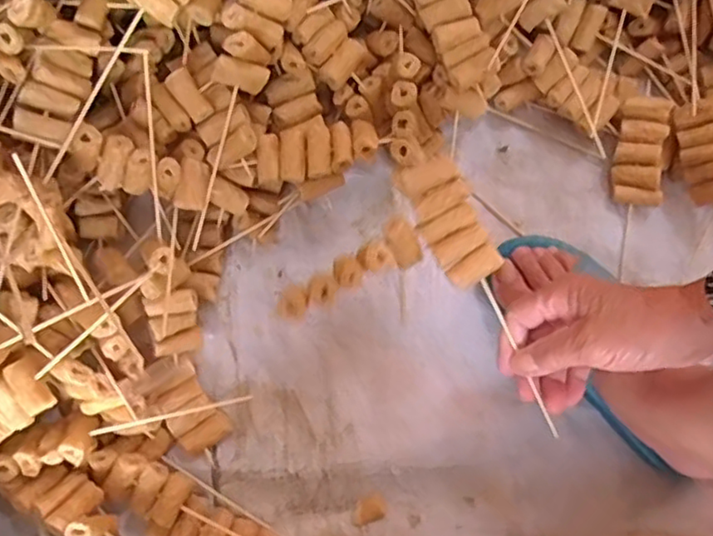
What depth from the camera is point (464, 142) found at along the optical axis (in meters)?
0.562

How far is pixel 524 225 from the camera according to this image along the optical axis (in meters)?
0.557

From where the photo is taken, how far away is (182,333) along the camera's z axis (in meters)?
0.488

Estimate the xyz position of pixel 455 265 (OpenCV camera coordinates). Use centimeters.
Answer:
(6.7, -0.1, 42.7)

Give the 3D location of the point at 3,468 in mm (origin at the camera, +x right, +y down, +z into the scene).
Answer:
(-251, 142, 451)

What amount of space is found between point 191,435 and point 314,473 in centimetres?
10.1

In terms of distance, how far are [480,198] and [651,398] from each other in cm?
21.4

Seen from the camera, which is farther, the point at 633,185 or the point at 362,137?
the point at 633,185

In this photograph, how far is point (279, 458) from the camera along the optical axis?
503mm

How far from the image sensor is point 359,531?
1.626ft

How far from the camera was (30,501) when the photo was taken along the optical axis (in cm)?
45.0

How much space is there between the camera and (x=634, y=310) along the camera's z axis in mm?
387

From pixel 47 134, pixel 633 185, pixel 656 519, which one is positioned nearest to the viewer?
pixel 47 134

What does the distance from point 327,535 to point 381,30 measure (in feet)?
1.345

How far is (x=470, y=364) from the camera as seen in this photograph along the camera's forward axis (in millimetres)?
527

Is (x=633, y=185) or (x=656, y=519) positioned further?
(x=633, y=185)

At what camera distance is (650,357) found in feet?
1.252

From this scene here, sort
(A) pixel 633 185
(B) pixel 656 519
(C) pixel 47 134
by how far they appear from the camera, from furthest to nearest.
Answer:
(A) pixel 633 185 > (B) pixel 656 519 > (C) pixel 47 134

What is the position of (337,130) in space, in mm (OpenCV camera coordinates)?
(-15, -107, 492)

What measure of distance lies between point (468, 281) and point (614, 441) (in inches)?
8.26

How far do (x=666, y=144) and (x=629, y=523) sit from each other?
1.022ft

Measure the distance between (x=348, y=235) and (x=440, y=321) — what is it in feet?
0.357

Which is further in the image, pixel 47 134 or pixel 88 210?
pixel 88 210
